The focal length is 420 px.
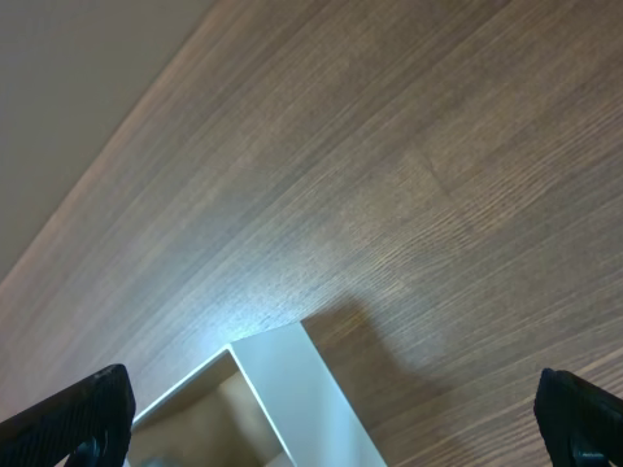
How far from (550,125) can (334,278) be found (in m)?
0.23

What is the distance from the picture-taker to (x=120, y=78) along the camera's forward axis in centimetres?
50.8

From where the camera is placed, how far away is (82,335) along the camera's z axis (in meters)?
0.59

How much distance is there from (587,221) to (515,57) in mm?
140

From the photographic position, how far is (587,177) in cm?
29.4

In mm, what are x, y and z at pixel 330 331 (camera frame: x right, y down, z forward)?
(19, 93, 401)

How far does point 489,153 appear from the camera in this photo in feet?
1.08

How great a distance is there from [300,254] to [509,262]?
0.19 meters

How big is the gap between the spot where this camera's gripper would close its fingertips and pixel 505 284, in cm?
27.1

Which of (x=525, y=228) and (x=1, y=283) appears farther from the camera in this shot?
(x=1, y=283)

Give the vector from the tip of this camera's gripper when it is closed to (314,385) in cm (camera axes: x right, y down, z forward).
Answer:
(-0.4, 9.9, 27.5)

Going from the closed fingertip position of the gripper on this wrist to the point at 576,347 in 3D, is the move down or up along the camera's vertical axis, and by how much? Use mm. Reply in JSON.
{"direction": "down", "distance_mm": 50}

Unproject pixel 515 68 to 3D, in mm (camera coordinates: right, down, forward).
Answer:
(163, -132, 321)

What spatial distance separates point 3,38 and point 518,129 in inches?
18.48

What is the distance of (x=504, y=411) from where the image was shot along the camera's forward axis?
1.052 ft

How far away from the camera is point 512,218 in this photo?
32.1 centimetres

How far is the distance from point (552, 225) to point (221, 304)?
337 millimetres

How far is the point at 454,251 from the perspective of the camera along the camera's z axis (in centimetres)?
34.3

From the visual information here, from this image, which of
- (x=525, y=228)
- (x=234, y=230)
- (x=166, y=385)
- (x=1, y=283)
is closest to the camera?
(x=525, y=228)

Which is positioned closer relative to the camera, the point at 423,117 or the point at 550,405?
the point at 550,405

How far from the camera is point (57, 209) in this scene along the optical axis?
2.066 feet

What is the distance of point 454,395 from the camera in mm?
341

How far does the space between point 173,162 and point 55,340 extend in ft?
1.09

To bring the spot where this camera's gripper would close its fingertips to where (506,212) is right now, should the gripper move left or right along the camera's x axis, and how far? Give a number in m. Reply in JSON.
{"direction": "right", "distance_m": 0.148}

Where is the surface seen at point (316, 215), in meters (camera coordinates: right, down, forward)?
(0.006, -0.017, 0.412)

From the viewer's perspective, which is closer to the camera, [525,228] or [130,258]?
[525,228]

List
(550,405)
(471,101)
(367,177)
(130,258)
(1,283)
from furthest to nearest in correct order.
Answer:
(1,283), (130,258), (367,177), (471,101), (550,405)
